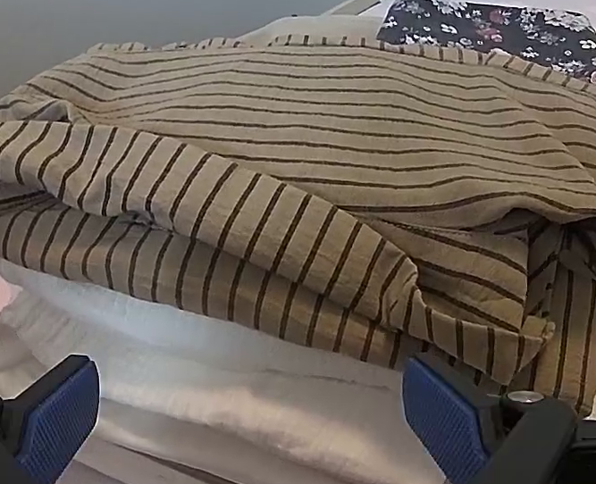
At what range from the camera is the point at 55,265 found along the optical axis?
0.262 meters

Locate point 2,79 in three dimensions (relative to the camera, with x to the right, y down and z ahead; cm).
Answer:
(-62.9, -34.2, 129.6)

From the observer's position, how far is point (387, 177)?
255 mm

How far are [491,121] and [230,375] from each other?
15.7 cm

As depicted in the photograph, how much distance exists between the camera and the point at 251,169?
0.251 meters

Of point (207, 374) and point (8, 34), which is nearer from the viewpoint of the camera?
point (207, 374)

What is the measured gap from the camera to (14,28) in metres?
1.276

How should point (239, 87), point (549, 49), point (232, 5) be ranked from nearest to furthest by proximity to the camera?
1. point (239, 87)
2. point (549, 49)
3. point (232, 5)

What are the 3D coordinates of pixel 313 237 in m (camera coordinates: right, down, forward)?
(0.005, -0.002, 0.237)

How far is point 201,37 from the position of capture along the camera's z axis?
1.762 metres

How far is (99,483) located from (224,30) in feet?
5.509

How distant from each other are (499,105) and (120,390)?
21.3 cm

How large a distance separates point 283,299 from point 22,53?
129.8cm

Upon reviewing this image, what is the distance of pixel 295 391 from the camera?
0.267 meters

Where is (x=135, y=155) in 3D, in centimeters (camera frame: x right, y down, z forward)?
(-6.4, -3.4, 25.5)

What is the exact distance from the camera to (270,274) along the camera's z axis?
242 mm

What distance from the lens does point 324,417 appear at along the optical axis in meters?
0.261

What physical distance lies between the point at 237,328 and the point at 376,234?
0.067 meters

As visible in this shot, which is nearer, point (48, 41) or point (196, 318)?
point (196, 318)

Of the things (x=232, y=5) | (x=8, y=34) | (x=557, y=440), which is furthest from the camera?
(x=232, y=5)

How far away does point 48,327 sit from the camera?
29.0cm

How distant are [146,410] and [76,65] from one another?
0.676 ft
